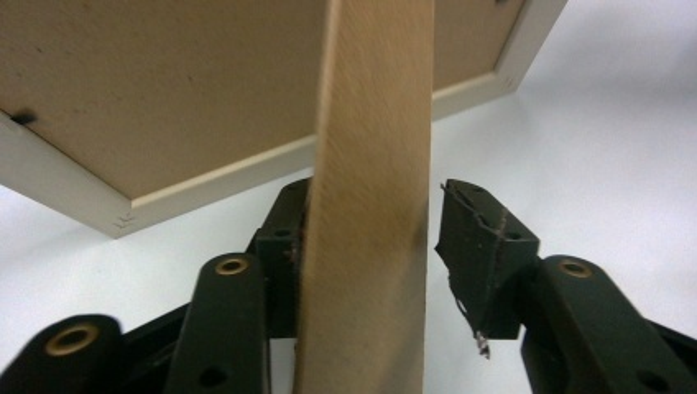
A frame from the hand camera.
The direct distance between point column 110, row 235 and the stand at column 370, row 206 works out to 0.172 meters.
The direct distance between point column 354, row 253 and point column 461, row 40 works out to 0.148 meters.
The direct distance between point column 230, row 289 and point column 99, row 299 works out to 0.155 meters.
